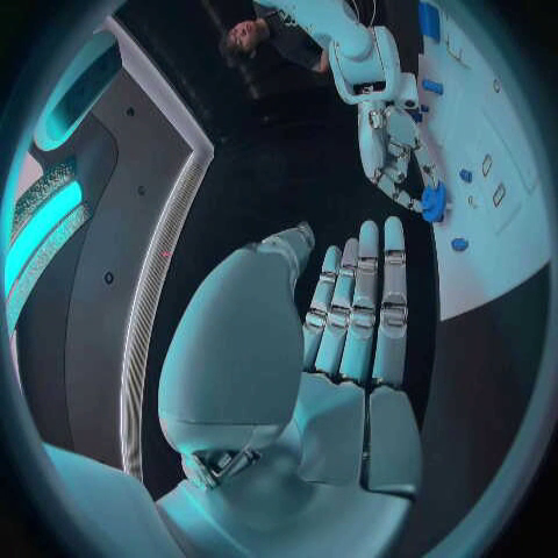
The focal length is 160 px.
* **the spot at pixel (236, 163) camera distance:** 1206 millimeters.
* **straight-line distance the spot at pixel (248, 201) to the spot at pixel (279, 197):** 234 millimeters.
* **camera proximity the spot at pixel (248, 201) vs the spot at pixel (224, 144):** The spot at pixel (248, 201).
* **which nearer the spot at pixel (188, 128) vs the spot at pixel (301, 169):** The spot at pixel (301, 169).
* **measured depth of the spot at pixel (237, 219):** 963 millimeters.
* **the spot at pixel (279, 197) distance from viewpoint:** 876 millimeters.
